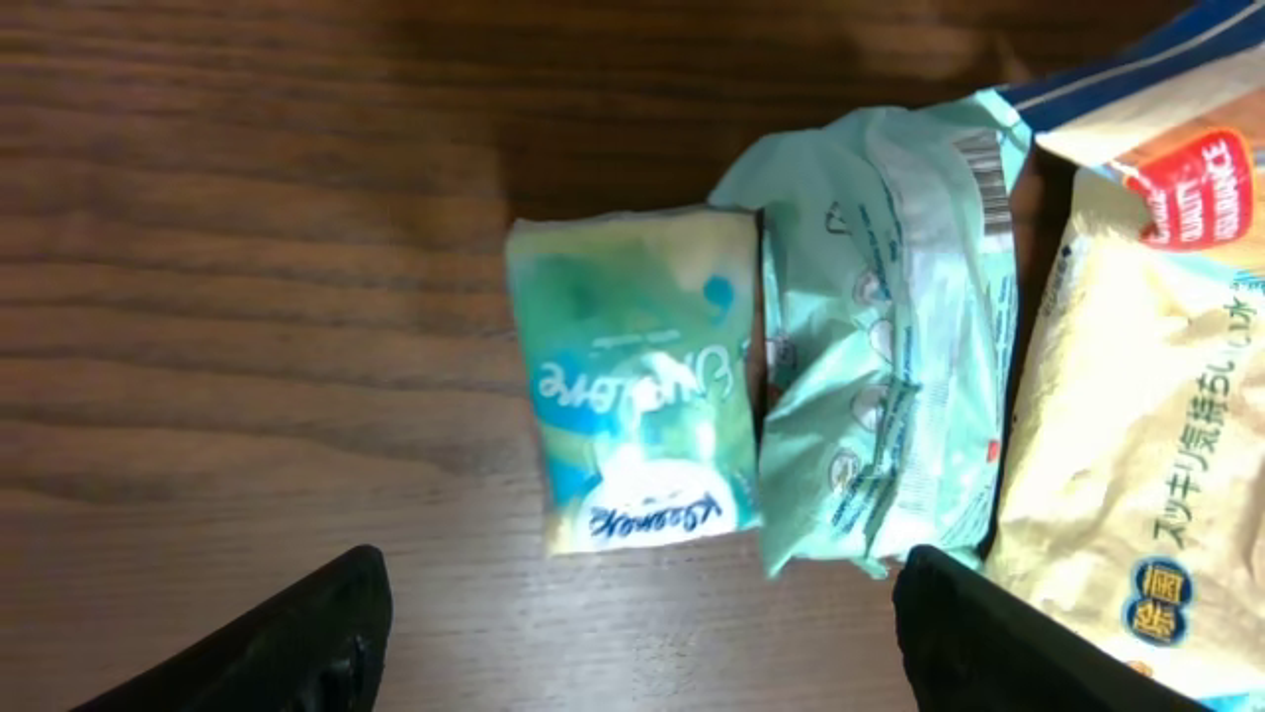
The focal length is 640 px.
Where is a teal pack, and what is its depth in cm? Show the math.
Pixel: (629, 283)
Edges: (630, 213), (656, 544)
Size in pixels = √((656 − 630)² + (544 − 213)²) = 332 px
Physical size ≈ 7.1 cm
Distance from the camera = focal length × physical size / size in pixels = 640 × 7.1 / 332 = 13.7 cm
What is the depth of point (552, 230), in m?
0.12
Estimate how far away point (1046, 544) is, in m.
0.16
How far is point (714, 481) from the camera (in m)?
0.14
